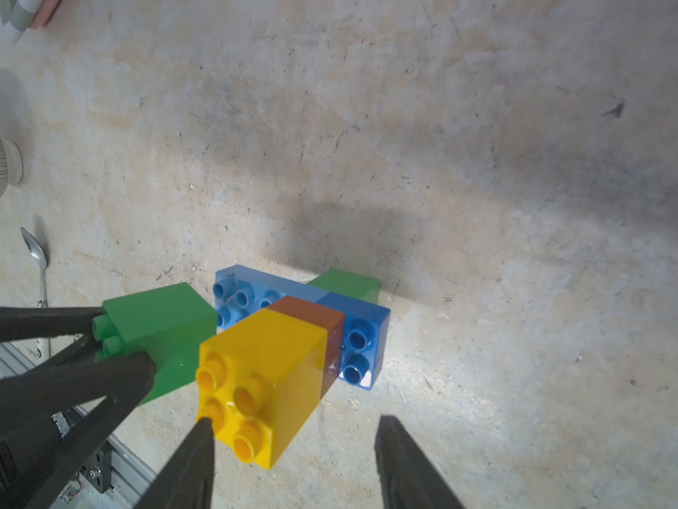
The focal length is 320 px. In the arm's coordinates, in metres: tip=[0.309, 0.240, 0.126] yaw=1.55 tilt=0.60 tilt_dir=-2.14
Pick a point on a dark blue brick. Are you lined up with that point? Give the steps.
Dark blue brick: pixel (358, 333)
Where the gripper would land if it went straight down: (366, 342)
Gap right in the image ≈ -0.004 m
Gap up in the image ≈ 0.004 m
Image right, in the arm's axes = (cos(yaw), sin(yaw)) = (cos(1.55), sin(1.55)) = (0.021, 1.000)
Image up, in the arm's axes = (-sin(yaw), cos(yaw)) = (-1.000, 0.021)
Move = gap right · image right + gap up · image up = -0.004 · (0.021, 1.000) + 0.004 · (-1.000, 0.021) = (-0.004, -0.004) m
New position = tip + move = (0.309, 0.240) + (-0.004, -0.004) = (0.305, 0.236) m
Length of the move = √((-0.004)² + (-0.004)²) = 0.006 m
Lined up (within 0.02 m)? 0.006 < 0.02, so yes
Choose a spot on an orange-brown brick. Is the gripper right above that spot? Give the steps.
Orange-brown brick: pixel (319, 314)
Where the gripper would land if it went straight down: (366, 342)
Gap right in the image ≈ -0.017 m
Gap up in the image ≈ 0.014 m
Image right, in the arm's axes = (cos(yaw), sin(yaw)) = (cos(1.55), sin(1.55)) = (0.021, 1.000)
Image up, in the arm's axes = (-sin(yaw), cos(yaw)) = (-1.000, 0.021)
Move = gap right · image right + gap up · image up = -0.017 · (0.021, 1.000) + 0.014 · (-1.000, 0.021) = (-0.014, -0.017) m
New position = tip + move = (0.309, 0.240) + (-0.014, -0.017) = (0.295, 0.223) m
Length of the move = √((-0.014)² + (-0.017)²) = 0.022 m
Lined up (within 0.02 m)? 0.022 ≥ 0.02, so no
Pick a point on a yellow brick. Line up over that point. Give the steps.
Yellow brick: pixel (269, 348)
Where the gripper would land if it went straight down: (366, 342)
Gap right in the image ≈ -0.020 m
Gap up in the image ≈ 0.013 m
Image right, in the arm's axes = (cos(yaw), sin(yaw)) = (cos(1.55), sin(1.55)) = (0.021, 1.000)
Image up, in the arm's axes = (-sin(yaw), cos(yaw)) = (-1.000, 0.021)
Move = gap right · image right + gap up · image up = -0.020 · (0.021, 1.000) + 0.013 · (-1.000, 0.021) = (-0.013, -0.020) m
New position = tip + move = (0.309, 0.240) + (-0.013, -0.020) = (0.296, 0.220) m
Length of the move = √((-0.013)² + (-0.020)²) = 0.024 m
Lined up already (within 0.02 m)? 0.024 ≥ 0.02, so no
